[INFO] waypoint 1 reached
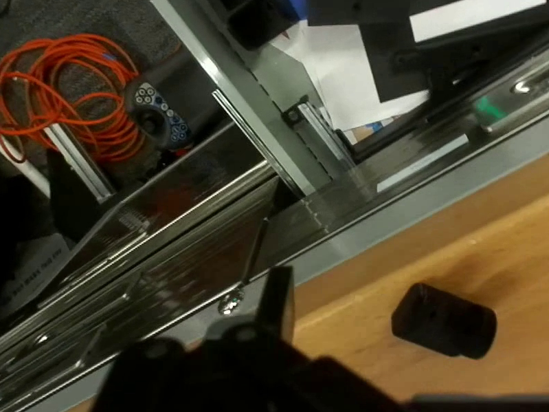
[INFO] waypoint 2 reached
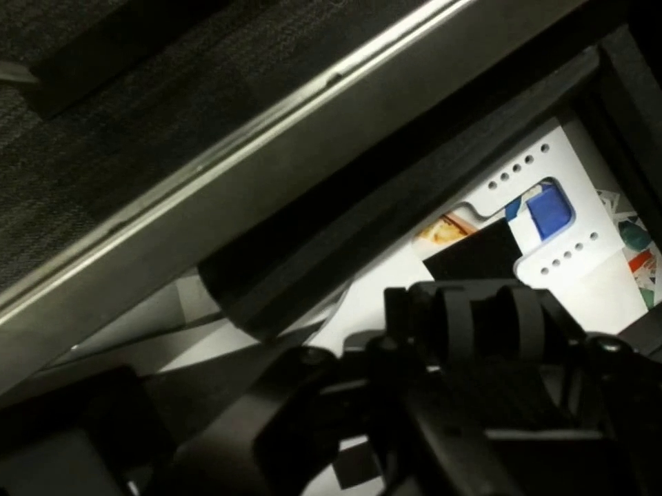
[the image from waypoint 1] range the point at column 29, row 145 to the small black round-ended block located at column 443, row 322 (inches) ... 53
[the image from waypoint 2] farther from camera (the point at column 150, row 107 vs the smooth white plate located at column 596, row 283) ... point at column 150, row 107
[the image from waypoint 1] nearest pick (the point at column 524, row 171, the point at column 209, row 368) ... point at column 209, row 368
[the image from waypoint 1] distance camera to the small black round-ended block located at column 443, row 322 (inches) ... 9
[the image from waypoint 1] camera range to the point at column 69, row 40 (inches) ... 48
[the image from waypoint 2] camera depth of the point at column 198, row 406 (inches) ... 9
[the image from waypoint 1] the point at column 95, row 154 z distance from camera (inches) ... 52
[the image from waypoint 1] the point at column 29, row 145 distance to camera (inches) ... 54
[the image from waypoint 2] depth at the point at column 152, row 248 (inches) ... 5
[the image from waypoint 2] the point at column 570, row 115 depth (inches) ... 8
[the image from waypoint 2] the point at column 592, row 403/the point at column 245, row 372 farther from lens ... point at column 245, row 372
